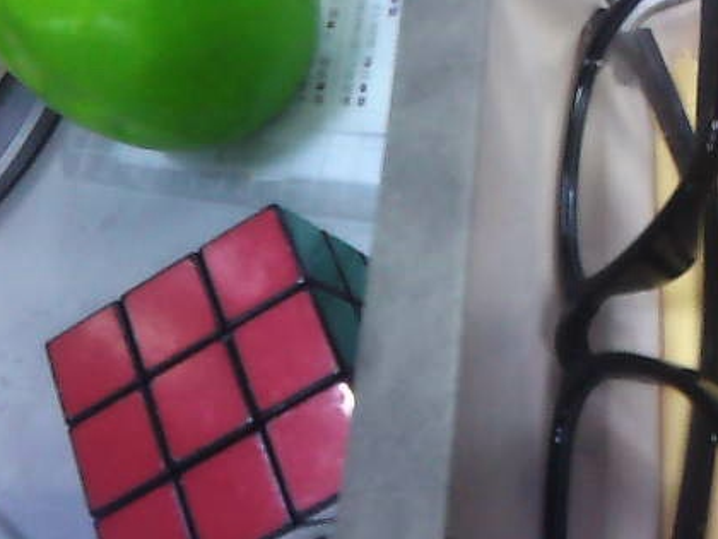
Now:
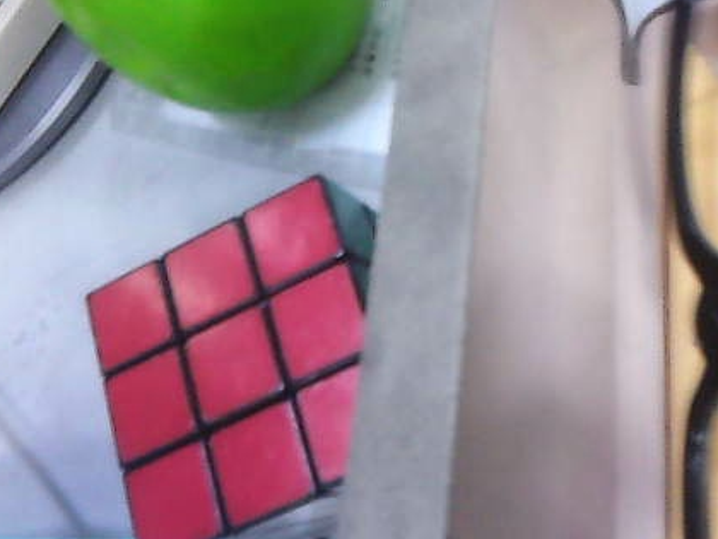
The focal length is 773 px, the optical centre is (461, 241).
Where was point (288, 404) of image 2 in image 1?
[257, 436]
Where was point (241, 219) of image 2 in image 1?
[199, 254]
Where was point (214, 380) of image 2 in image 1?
[181, 418]
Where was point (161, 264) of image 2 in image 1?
[120, 305]
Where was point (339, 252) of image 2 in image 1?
[300, 279]
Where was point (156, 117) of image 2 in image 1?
[108, 160]
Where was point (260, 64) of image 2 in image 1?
[210, 99]
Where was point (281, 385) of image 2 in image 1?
[249, 418]
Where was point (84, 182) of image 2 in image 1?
[38, 231]
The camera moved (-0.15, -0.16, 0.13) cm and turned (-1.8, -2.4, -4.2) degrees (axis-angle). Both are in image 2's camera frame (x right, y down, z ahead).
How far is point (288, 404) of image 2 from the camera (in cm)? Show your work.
In image 1: (257, 436)
Lens distortion: small
With the camera's turn undone = (257, 436) rotated by (1.8, 2.4, 4.2) degrees = (280, 395)
Disparity in y = 395 - 404 = -9 px, too small to triangulate
Depth by eye ≈ 13.7 cm
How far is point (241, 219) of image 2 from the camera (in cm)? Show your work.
In image 1: (199, 254)
Lens distortion: small
With the camera's turn undone = (199, 254) rotated by (1.8, 2.4, 4.2) degrees = (235, 212)
Disparity in y = 212 - 219 = -7 px, too small to triangulate
Depth by eye ≈ 15.0 cm
